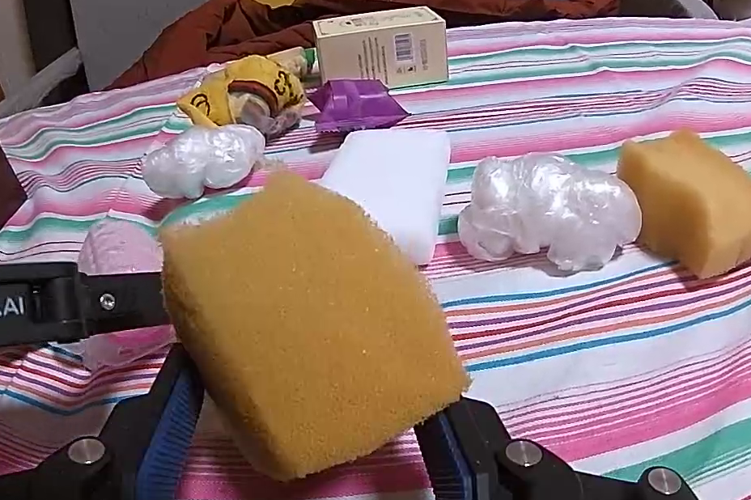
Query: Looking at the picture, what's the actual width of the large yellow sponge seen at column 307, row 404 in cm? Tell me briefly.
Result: Looks like 4.7 centimeters.
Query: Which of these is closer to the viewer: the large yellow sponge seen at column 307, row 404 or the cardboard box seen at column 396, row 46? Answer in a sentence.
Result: The large yellow sponge sits closer.
